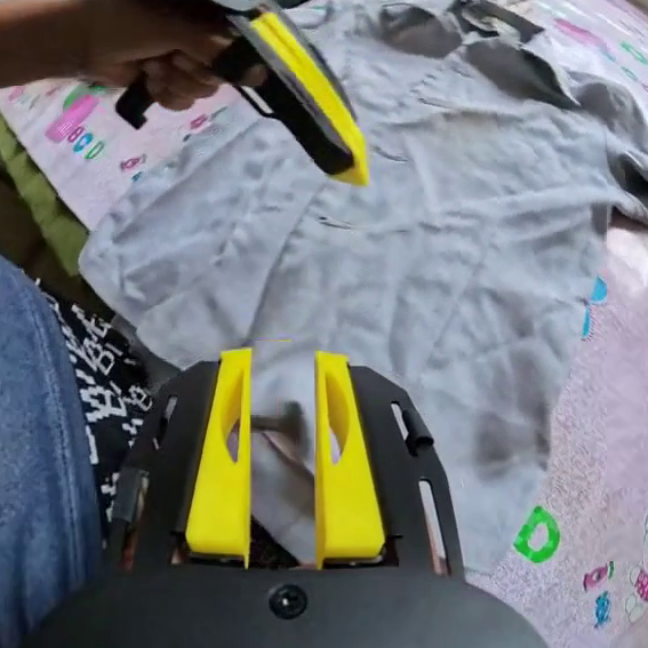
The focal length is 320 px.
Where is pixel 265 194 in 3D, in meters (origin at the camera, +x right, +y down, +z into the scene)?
(-0.062, -0.144, 0.337)

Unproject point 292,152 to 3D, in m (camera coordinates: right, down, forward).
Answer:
(-0.033, -0.205, 0.354)

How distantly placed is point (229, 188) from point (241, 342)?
0.625ft

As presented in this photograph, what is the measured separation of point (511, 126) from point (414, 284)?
0.829ft

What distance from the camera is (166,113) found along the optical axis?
418 millimetres

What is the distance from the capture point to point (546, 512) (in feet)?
0.755

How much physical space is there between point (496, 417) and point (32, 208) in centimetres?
76.3

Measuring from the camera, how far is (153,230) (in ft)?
1.093

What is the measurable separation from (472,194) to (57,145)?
0.735m

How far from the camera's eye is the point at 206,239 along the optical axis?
1.064 feet

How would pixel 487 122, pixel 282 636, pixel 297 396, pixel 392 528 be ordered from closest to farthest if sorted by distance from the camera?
pixel 282 636
pixel 392 528
pixel 297 396
pixel 487 122

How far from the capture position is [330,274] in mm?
289

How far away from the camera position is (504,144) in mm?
313

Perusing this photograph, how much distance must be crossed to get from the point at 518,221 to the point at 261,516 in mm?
385

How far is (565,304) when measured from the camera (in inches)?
10.91

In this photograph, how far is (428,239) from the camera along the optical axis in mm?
299

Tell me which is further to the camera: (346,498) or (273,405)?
(273,405)

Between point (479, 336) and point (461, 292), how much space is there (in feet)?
0.144

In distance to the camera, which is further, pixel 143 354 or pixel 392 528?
pixel 143 354

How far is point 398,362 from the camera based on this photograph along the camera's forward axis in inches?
10.80

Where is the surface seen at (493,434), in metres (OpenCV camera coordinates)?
(0.154, 0.095, 0.258)

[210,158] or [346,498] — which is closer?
[346,498]

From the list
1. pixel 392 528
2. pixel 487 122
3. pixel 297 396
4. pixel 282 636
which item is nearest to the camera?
pixel 282 636
